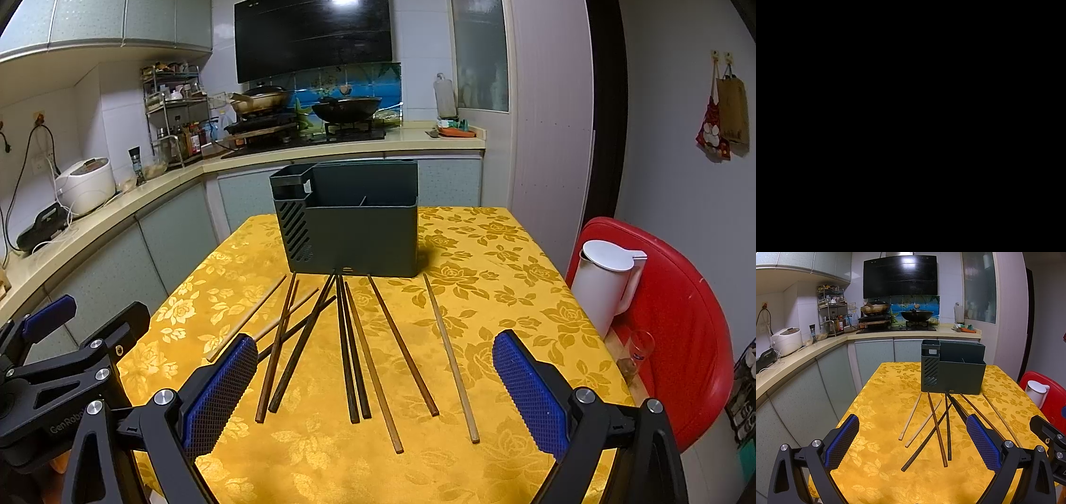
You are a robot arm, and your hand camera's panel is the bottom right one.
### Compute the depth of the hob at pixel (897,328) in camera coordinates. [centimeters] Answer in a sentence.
The hob at pixel (897,328) is at a depth of 119.8 centimeters.

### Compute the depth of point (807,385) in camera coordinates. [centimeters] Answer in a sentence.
Point (807,385) is at a depth of 61.6 centimeters.

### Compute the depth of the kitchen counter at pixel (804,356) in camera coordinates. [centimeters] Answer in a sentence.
The kitchen counter at pixel (804,356) is at a depth of 57.6 centimeters.

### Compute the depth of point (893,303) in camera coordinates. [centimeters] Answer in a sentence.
Point (893,303) is at a depth of 141.4 centimeters.

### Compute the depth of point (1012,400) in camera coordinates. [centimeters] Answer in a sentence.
Point (1012,400) is at a depth of 37.2 centimeters.

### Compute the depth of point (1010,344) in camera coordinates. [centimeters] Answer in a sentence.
Point (1010,344) is at a depth of 76.4 centimeters.

